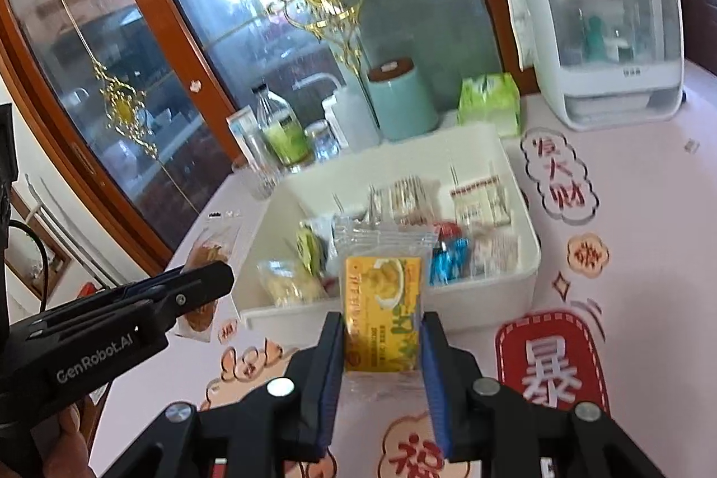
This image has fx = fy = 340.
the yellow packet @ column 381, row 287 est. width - 2.5 cm
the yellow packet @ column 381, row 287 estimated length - 3.9 cm
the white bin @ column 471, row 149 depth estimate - 43.8 cm
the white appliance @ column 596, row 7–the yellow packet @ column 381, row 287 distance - 50.6 cm
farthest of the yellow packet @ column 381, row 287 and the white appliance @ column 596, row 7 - The white appliance
